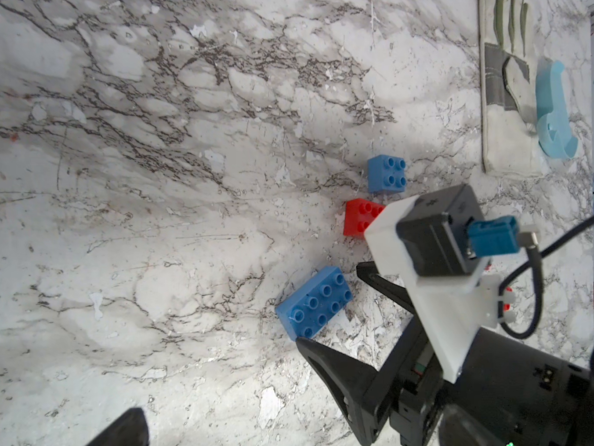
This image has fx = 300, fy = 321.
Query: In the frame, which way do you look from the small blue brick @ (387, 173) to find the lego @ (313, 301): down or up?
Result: Down.
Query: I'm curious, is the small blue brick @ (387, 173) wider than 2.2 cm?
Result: Yes.
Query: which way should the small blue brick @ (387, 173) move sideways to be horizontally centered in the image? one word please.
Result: Left.
